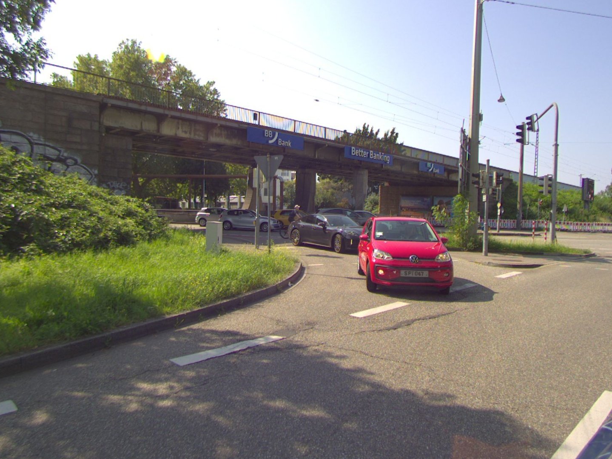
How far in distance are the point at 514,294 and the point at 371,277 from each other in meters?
2.65

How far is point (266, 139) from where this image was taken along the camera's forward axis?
1059 inches

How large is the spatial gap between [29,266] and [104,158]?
1460 centimetres

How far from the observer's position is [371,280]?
8427 millimetres

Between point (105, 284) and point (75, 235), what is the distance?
4.28 m

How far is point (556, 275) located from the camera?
10974mm

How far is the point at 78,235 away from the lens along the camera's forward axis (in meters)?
9.29

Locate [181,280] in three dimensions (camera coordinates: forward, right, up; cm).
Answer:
(672, -201, -80)

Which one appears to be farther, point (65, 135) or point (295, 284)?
point (65, 135)

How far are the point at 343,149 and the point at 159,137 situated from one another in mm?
14946

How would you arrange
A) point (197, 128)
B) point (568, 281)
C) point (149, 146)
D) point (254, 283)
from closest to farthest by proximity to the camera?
point (254, 283)
point (568, 281)
point (197, 128)
point (149, 146)

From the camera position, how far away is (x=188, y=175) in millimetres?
53912

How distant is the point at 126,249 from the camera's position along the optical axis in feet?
31.7

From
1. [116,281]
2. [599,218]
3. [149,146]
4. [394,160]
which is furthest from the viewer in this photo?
[599,218]

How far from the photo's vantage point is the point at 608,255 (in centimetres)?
1732

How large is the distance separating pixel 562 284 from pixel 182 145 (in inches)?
934

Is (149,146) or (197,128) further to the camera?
(149,146)

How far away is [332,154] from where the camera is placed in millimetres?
33521

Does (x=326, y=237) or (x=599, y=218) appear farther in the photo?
(x=599, y=218)

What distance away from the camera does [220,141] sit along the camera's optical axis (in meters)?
25.7

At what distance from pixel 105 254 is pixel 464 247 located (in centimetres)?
1414

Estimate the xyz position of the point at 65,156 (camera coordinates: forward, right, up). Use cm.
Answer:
(1860, -1106, 321)

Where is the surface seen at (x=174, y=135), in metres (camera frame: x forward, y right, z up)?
(23.50, -7.53, 5.16)
